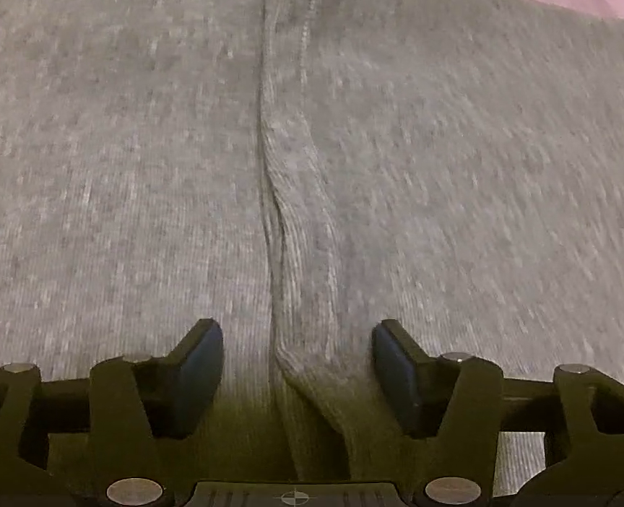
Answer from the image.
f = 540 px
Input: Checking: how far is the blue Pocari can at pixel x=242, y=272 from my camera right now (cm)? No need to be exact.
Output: not in the image
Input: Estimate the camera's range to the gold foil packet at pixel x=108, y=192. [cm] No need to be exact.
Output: not visible
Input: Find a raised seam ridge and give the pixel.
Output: x=291, y=87
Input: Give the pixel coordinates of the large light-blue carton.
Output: no large light-blue carton in this image
